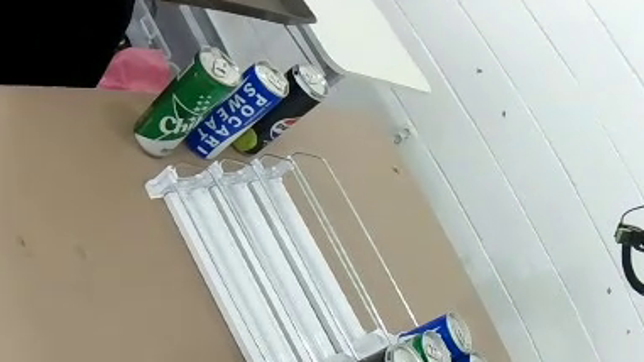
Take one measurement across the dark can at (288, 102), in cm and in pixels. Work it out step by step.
Physical size: about 14.3 cm
Endpoints: (239, 151), (320, 71)
Size in pixels = sqrt((320 - 239)^2 + (151 - 71)^2) = 114 px
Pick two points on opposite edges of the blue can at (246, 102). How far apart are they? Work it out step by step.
Physical size: about 13.8 cm
Endpoints: (196, 153), (278, 71)
Size in pixels = sqrt((278 - 196)^2 + (153 - 71)^2) = 116 px
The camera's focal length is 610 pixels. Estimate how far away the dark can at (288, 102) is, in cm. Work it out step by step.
Distance from the camera = focal length * physical size / size in pixels = 610 * 14.3 / 114 = 76.5 cm
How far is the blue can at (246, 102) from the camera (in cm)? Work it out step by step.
Distance from the camera = focal length * physical size / size in pixels = 610 * 13.8 / 116 = 72.6 cm
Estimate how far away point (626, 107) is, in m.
1.651
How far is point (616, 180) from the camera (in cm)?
171.0
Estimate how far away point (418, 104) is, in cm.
208.8
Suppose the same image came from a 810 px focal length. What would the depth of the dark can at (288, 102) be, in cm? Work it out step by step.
Distance from the camera = focal length * physical size / size in pixels = 810 * 14.3 / 114 = 101.6 cm
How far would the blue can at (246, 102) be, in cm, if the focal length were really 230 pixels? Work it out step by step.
Distance from the camera = focal length * physical size / size in pixels = 230 * 13.8 / 116 = 27.4 cm
